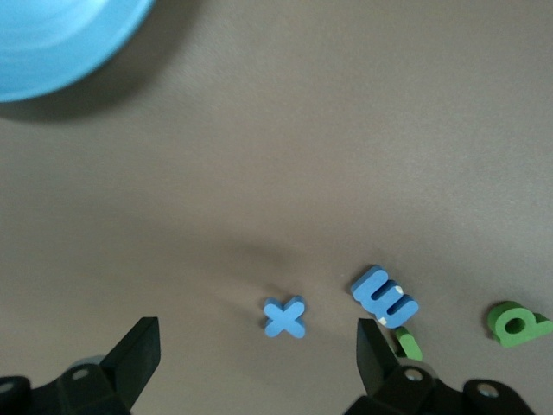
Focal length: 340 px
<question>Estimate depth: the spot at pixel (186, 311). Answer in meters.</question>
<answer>Around 0.208 meters</answer>
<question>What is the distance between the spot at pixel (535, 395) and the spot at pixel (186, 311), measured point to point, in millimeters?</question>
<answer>Around 232 millimeters</answer>
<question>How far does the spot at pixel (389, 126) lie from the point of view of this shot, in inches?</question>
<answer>Around 7.2 inches</answer>
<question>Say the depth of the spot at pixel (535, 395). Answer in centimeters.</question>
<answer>Around 21.7 centimeters</answer>
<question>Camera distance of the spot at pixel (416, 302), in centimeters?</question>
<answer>Around 19.7 centimeters</answer>
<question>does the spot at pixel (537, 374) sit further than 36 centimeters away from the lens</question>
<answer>No</answer>
